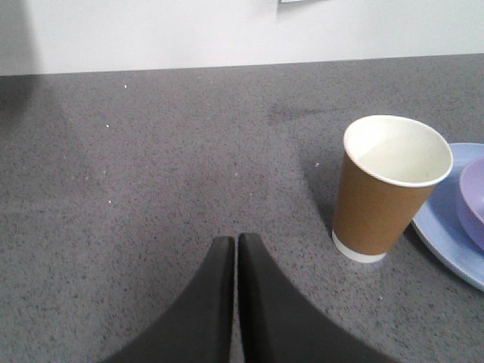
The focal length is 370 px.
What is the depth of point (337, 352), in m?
0.06
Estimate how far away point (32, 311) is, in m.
0.34
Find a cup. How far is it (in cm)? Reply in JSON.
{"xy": [386, 190], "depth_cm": 29.6}
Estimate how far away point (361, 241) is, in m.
0.36
